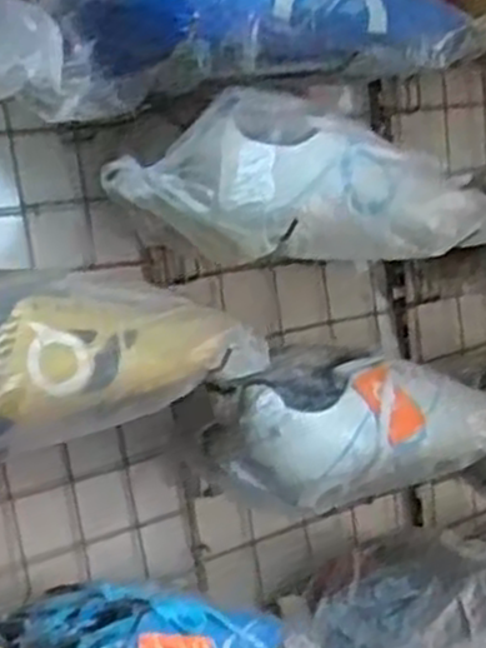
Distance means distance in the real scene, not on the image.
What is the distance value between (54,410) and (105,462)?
21.0 centimetres

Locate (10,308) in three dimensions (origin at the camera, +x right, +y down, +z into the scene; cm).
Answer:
(-13.0, -0.8, 54.7)

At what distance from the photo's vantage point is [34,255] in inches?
27.99

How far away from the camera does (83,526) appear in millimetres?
744

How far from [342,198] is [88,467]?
0.288 metres

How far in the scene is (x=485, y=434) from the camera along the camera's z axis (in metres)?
0.745

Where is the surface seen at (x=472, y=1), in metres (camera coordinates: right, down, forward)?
(0.174, -0.242, 0.751)

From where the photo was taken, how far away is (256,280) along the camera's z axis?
0.820 m

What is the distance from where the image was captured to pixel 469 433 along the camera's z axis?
0.741 m

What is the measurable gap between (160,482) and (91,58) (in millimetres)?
339

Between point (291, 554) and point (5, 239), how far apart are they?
37.3cm

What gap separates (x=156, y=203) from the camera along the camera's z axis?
0.609 m

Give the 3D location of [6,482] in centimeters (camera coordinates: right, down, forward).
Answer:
(-17.3, 11.7, 70.6)

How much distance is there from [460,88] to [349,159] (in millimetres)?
347

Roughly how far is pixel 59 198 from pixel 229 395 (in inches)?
7.52

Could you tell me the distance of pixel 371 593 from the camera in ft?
2.447

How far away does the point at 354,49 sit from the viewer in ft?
2.049

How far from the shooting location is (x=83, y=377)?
1.815ft
